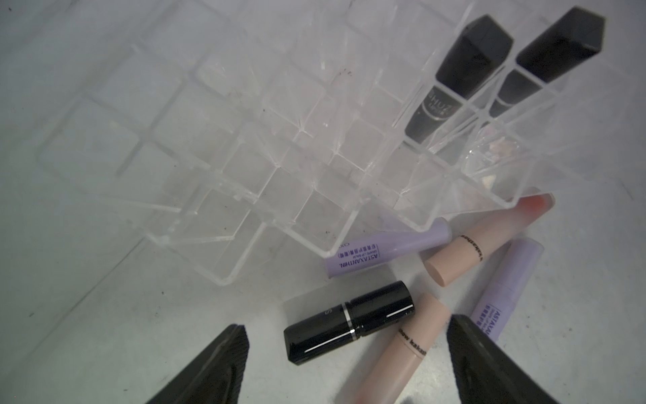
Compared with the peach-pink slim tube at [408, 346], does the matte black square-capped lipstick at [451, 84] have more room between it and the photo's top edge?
no
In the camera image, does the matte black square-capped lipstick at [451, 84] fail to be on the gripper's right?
no
